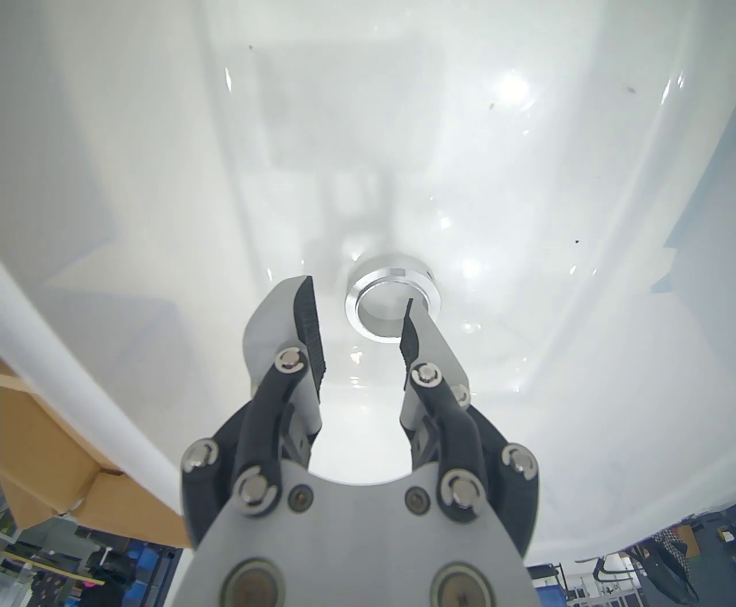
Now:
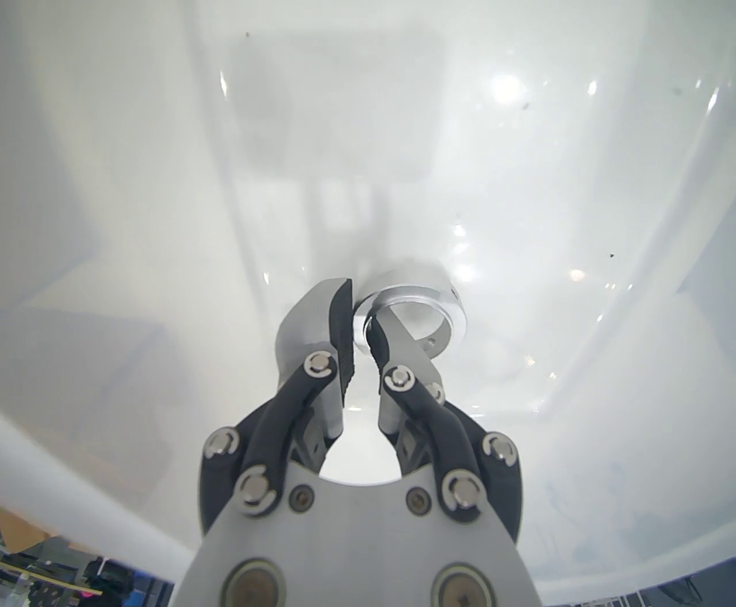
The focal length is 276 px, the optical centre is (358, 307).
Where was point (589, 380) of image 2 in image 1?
[564, 361]
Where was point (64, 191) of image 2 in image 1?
[88, 180]
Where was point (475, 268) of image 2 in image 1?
[454, 253]
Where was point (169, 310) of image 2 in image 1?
[179, 290]
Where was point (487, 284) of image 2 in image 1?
[465, 268]
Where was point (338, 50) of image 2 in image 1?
[330, 60]
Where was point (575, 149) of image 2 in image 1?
[539, 146]
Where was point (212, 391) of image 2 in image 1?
[216, 368]
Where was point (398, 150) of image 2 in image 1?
[383, 147]
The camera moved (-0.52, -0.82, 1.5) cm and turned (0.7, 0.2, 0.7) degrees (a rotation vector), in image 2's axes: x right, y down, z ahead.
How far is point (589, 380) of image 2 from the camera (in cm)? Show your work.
In image 1: (564, 361)
Lens distortion: too large to triangulate
Depth by eye: about 16.1 cm
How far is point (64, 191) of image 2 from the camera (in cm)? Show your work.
In image 1: (88, 180)
Lens distortion: too large to triangulate
Depth by eye: about 10.4 cm
